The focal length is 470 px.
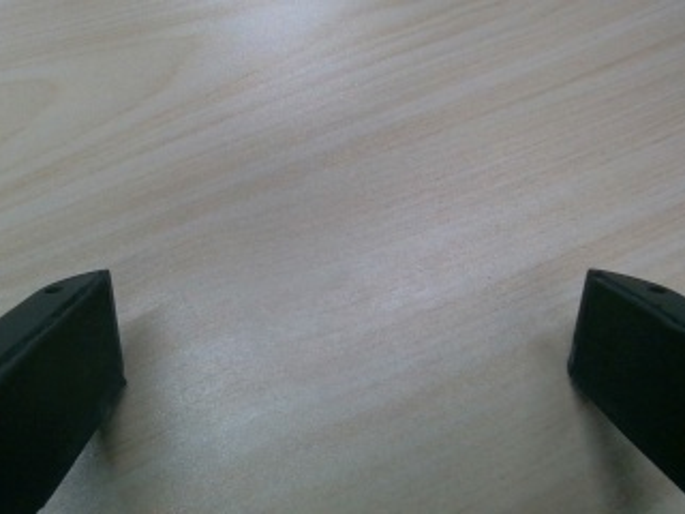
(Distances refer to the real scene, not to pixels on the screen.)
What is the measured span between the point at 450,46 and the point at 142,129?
106mm

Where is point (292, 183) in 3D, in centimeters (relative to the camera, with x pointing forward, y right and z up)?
(13.1, -1.5, 2.1)

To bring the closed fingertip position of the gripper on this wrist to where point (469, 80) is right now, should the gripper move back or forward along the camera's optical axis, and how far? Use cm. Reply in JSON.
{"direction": "forward", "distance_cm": 4.3}

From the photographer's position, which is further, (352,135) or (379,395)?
(352,135)

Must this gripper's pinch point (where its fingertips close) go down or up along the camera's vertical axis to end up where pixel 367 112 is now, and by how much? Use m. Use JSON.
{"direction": "up", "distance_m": 0.052}

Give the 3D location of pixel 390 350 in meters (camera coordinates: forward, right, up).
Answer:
(0.116, 0.011, -0.023)

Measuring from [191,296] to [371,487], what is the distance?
0.06 m

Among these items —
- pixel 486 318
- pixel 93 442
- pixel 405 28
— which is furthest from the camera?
pixel 405 28

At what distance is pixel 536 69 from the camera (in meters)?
0.16

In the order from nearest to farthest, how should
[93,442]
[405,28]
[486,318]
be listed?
[93,442] → [486,318] → [405,28]

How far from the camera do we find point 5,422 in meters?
0.06

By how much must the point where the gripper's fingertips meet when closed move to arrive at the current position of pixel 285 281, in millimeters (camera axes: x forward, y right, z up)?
(6, -13, 1)

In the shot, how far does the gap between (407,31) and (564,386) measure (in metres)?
0.12

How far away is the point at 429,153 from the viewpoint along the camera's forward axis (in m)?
0.14

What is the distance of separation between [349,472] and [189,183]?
85 mm

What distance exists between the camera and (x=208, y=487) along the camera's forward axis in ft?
0.32

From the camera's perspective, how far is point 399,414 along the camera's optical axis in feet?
0.36

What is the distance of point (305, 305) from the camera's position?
0.12m

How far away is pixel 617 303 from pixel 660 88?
0.12m

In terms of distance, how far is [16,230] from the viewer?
114 millimetres

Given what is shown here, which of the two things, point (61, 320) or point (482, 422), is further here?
point (482, 422)

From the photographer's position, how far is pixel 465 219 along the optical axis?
5.23 inches

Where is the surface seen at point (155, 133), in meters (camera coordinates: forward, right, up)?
(0.133, -0.056, 0.036)

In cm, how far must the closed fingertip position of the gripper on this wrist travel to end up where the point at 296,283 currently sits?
1.2

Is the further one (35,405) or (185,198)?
(185,198)

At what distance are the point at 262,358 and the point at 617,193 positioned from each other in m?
0.11

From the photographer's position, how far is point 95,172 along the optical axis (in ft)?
0.41
